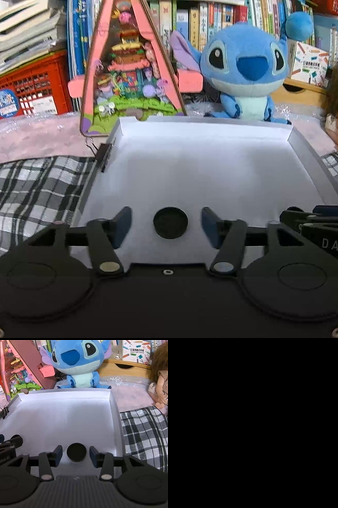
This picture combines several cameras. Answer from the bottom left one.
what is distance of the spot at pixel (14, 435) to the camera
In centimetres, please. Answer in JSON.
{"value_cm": 19.7}

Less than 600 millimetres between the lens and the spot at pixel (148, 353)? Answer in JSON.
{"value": true}

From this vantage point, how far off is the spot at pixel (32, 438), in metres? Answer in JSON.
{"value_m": 0.199}

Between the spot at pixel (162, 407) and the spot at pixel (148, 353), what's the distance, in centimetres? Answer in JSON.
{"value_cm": 21.1}

